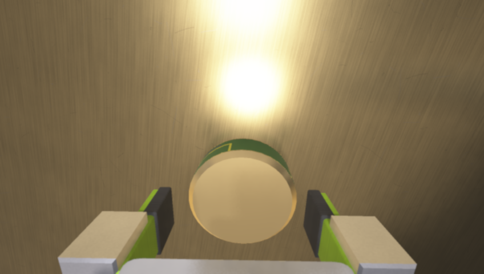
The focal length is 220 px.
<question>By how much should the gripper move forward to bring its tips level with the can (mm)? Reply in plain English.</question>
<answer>37 millimetres in the pointing direction.</answer>
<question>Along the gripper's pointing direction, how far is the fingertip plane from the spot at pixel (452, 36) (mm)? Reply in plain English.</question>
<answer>About 64 millimetres, forward only.</answer>
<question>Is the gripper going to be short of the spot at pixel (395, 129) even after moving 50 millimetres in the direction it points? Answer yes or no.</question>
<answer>Yes.</answer>
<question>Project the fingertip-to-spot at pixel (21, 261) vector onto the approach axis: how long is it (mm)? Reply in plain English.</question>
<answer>Estimated 83 millimetres.</answer>
